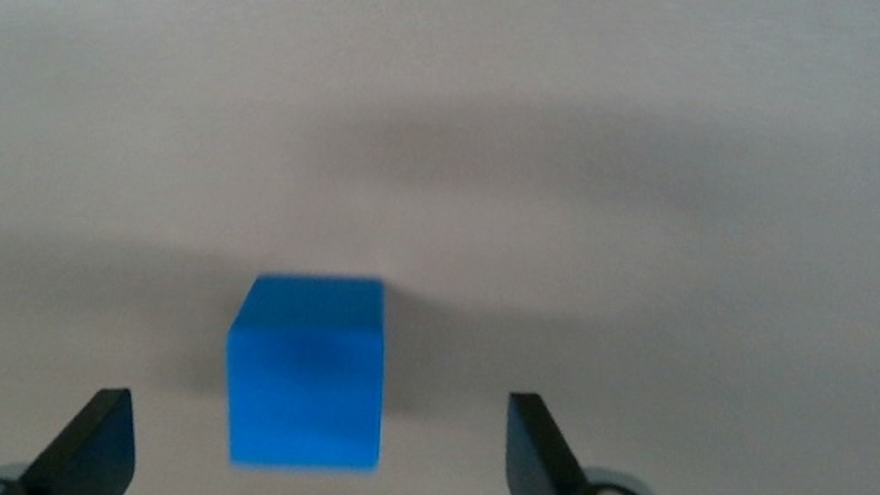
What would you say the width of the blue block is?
5.1 centimetres
